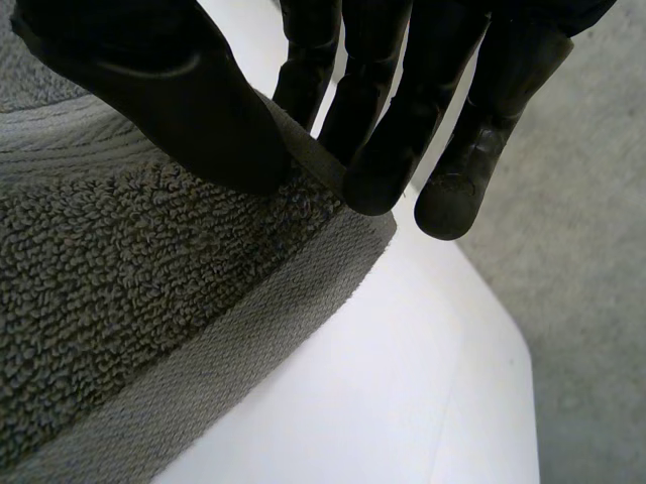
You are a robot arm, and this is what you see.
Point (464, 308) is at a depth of 0.451 m.
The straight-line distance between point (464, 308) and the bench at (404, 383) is 0.200 m.
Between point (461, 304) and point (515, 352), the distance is 0.116 m.
